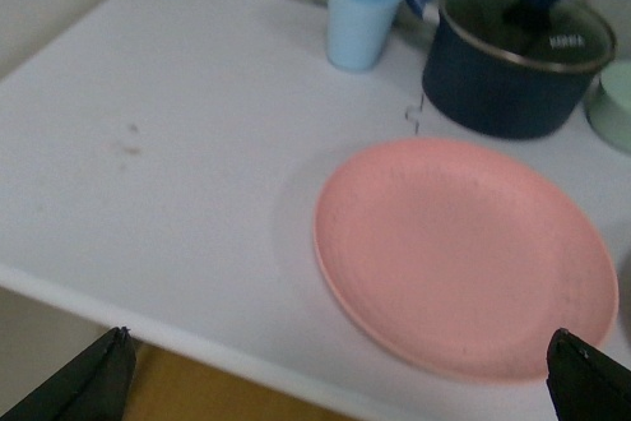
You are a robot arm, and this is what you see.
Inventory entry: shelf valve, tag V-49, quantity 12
### how much do we shift the wrist sideways to center the fingers on the pink plate @ column 463, row 254
13.5 cm to the right.

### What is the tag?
V-49

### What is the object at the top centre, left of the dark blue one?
A light blue cup

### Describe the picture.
A gripper's black fingertips show at the bottom edge, in front of a white surface holding a round pink plate, a light blue cup, a dark blue lidded pot and a pale green item.

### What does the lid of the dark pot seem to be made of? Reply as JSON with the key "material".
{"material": "glass with a metal rim"}

